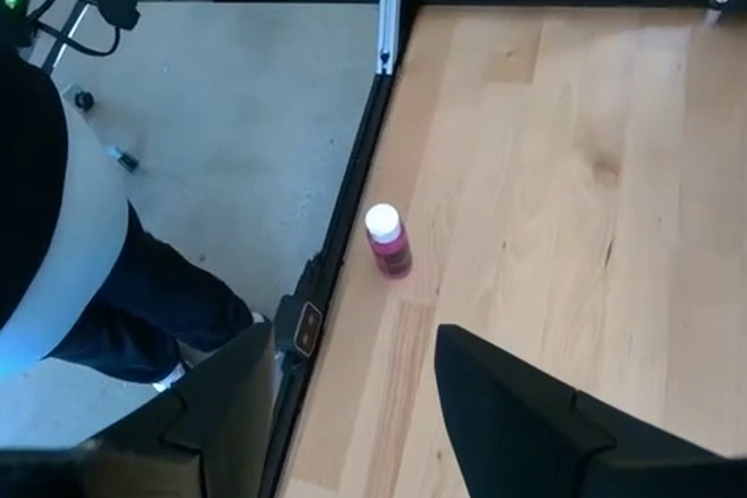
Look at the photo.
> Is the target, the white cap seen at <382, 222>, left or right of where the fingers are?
Right
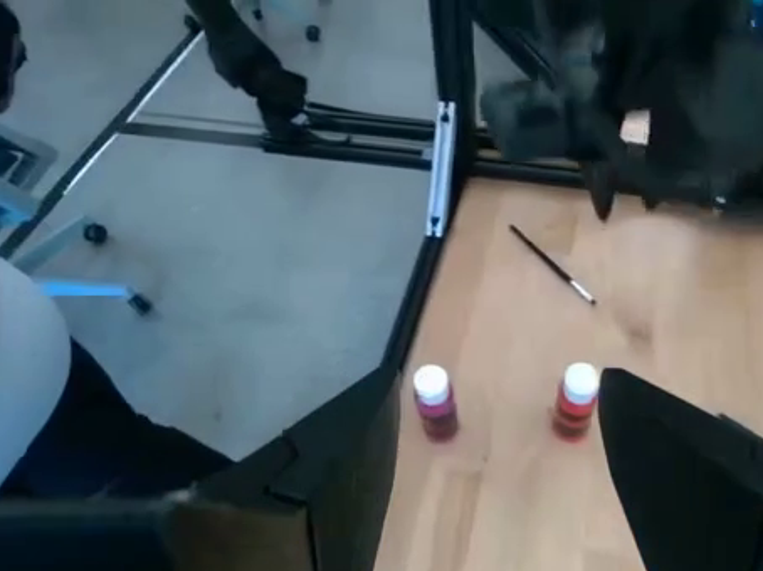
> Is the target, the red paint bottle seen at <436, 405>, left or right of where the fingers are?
Left
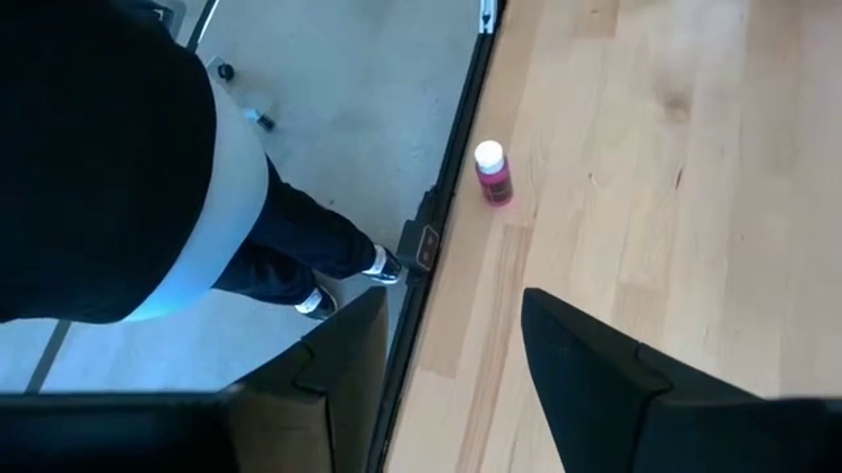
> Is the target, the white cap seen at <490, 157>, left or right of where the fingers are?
Right
